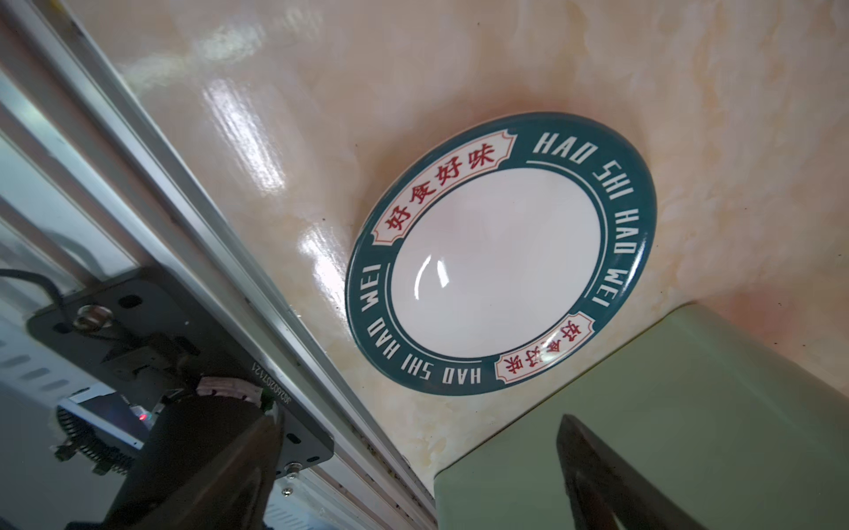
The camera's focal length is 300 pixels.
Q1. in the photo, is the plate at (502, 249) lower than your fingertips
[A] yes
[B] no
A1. B

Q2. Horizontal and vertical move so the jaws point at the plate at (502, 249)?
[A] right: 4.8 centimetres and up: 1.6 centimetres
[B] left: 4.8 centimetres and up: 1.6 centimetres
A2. A

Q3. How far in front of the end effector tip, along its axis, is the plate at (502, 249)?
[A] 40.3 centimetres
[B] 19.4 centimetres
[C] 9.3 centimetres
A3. C

